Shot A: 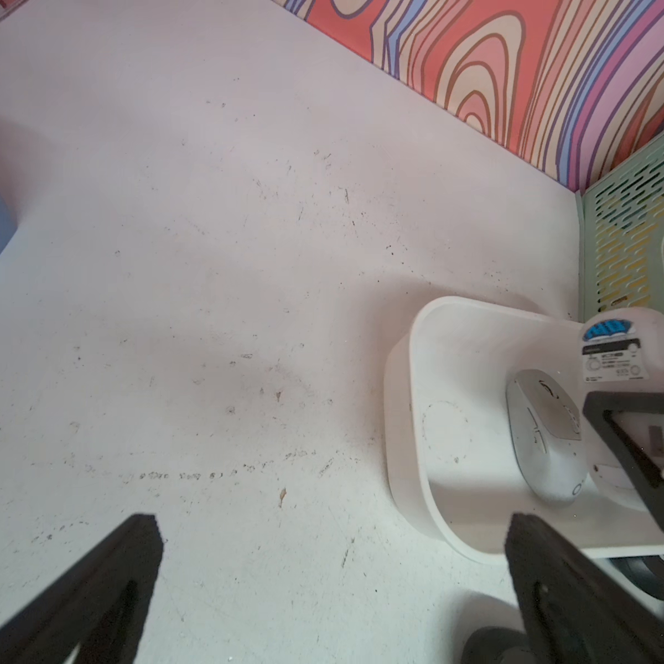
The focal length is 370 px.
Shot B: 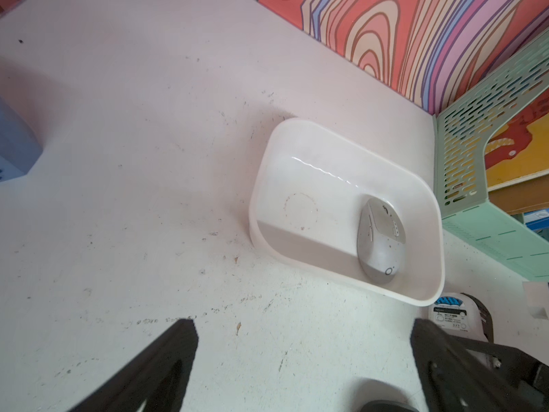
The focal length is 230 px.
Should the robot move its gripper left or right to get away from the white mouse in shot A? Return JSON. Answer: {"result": "left"}
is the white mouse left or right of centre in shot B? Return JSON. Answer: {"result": "right"}
